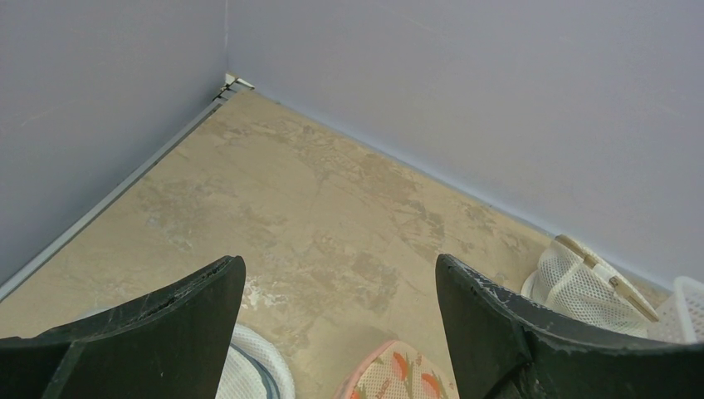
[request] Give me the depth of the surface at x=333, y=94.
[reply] Close to 650 millimetres.
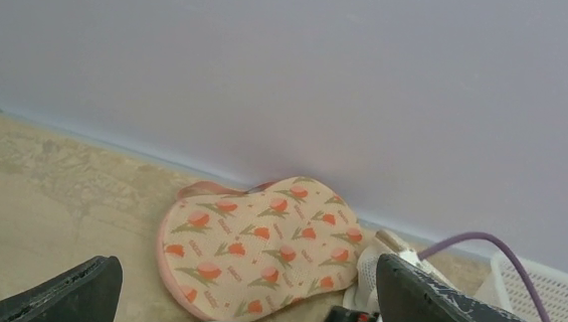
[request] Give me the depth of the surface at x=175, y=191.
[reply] Close to 602 millimetres.
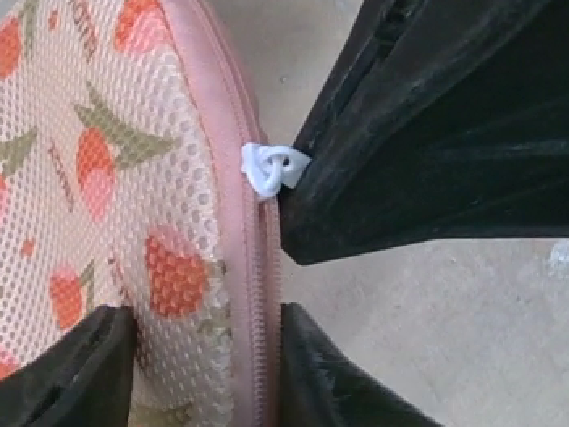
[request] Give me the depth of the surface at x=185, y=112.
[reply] Close to 127 millimetres.
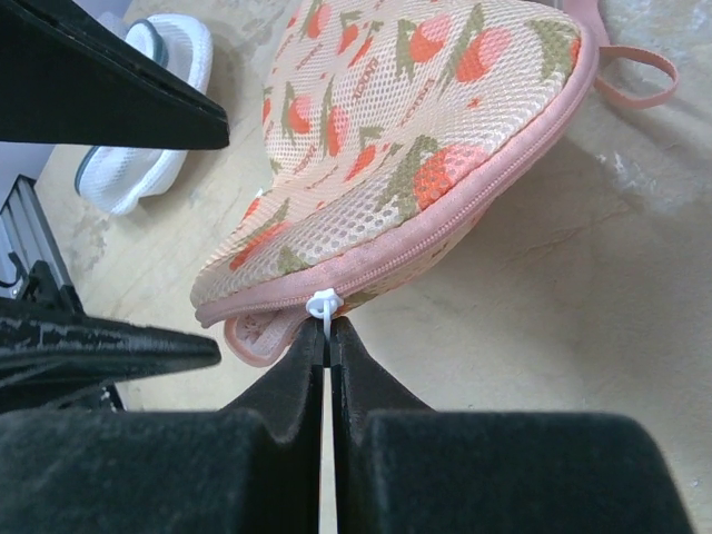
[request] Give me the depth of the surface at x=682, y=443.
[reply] Close to 193 millimetres.
